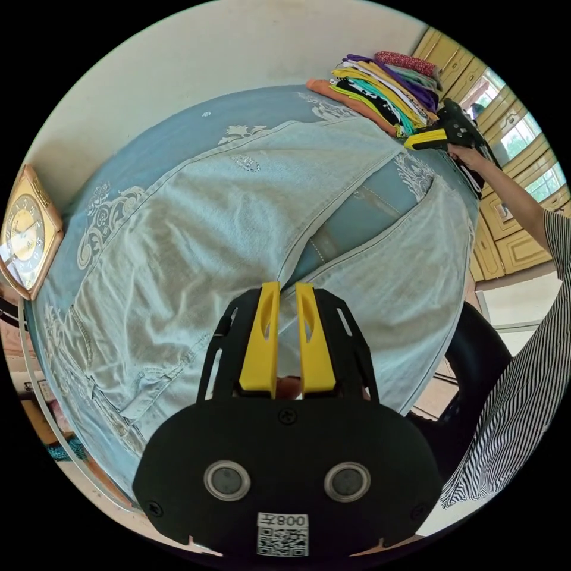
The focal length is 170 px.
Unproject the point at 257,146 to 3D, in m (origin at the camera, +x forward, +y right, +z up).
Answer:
(0.244, -0.057, 0.273)

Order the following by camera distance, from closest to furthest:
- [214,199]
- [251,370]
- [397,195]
1. [251,370]
2. [214,199]
3. [397,195]

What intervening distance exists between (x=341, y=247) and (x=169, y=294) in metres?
0.23

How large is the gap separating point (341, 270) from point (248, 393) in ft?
0.64

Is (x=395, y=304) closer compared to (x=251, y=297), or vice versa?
(x=251, y=297)

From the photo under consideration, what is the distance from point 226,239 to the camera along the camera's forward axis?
0.19 meters

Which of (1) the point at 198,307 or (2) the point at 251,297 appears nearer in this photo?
(2) the point at 251,297

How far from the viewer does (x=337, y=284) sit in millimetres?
215

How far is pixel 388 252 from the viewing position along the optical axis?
235 mm

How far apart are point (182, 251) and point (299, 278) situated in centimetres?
15.6

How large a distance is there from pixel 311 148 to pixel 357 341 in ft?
1.15

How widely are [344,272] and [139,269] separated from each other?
0.28 meters

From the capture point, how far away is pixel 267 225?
209 mm

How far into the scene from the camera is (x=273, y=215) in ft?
0.70

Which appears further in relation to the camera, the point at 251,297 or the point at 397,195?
the point at 397,195

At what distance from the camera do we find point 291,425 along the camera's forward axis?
4.4cm

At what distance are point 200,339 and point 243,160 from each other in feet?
0.94

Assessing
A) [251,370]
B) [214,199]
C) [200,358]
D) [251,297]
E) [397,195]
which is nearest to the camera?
[251,370]

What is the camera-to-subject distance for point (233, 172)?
0.735ft

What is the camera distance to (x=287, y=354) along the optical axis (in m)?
0.18

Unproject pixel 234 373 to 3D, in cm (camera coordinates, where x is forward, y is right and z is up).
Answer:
(6.4, -2.3, -3.5)

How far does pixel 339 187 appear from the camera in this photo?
24.4 cm

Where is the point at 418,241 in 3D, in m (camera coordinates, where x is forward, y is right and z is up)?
(0.250, 0.245, 0.092)
